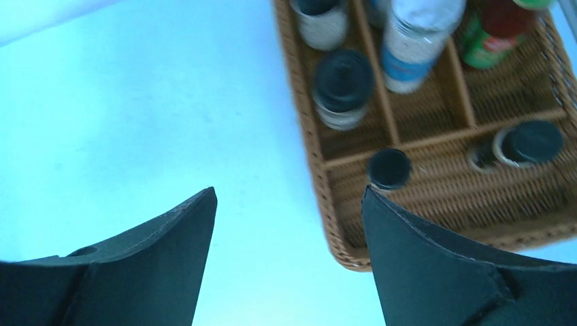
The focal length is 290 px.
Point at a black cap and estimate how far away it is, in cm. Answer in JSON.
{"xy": [343, 76], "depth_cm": 28.5}
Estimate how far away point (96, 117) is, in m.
0.496
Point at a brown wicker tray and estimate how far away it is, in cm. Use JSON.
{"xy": [509, 207], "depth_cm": 34.8}
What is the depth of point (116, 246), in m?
0.078
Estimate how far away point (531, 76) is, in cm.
34.4
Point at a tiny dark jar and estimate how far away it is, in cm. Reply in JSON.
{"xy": [525, 145], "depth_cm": 26.0}
